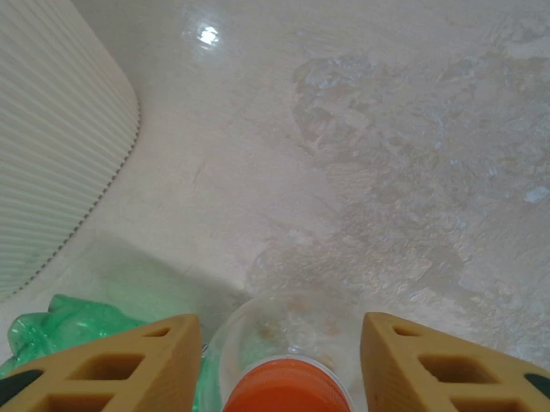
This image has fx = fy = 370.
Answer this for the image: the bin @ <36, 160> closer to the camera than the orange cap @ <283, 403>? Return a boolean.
False
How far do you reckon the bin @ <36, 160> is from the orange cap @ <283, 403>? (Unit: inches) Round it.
Somewhere around 7 inches.
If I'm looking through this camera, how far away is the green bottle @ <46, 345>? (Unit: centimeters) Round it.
19 centimeters or so.
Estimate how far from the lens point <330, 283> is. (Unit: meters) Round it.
I'd say 0.23 meters.
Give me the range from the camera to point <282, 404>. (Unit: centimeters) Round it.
Around 7 centimeters.
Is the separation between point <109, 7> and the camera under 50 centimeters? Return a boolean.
True
